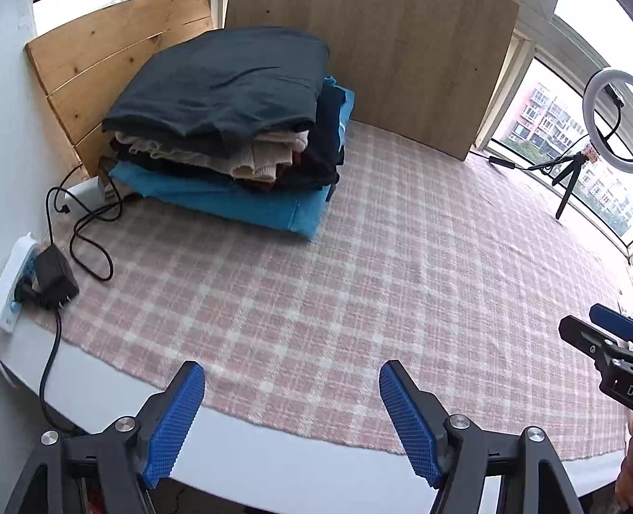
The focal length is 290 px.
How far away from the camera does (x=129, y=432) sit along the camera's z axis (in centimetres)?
5.7

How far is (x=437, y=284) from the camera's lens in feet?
1.145

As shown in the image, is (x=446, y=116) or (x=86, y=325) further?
(x=446, y=116)

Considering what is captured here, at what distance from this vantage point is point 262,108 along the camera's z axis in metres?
0.246

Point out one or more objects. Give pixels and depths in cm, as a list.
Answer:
- pink-and-white checked cloth (343, 288): 31.6 cm
- tall wooden board (390, 58): 42.7 cm

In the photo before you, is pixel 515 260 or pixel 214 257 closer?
pixel 214 257

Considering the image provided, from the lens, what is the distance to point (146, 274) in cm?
27.4

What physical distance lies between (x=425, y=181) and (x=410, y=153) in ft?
0.253

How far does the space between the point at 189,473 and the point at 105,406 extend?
0.359 ft

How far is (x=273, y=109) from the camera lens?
24.7 cm

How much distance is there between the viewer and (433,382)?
0.275 metres

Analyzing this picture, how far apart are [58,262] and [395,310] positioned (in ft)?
1.276

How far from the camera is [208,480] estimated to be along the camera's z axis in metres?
0.182

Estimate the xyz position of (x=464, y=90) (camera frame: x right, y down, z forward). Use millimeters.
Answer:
(289, -327, 433)

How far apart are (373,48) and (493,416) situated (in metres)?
0.603

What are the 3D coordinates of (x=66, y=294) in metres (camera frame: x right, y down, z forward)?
(-0.277, 0.034, 0.228)

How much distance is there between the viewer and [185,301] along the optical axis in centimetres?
26.8
